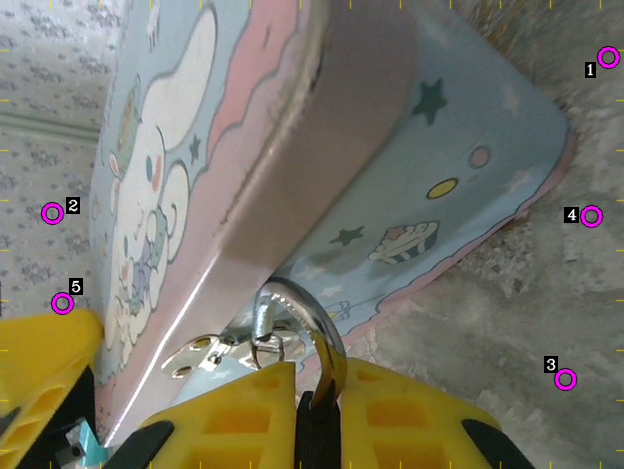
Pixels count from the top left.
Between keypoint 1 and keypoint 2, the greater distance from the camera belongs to keypoint 2.
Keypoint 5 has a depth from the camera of 66.0 centimetres.
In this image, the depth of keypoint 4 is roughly 8.2 centimetres.
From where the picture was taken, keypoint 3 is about 8.5 centimetres away.
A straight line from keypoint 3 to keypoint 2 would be 81.7 centimetres long.
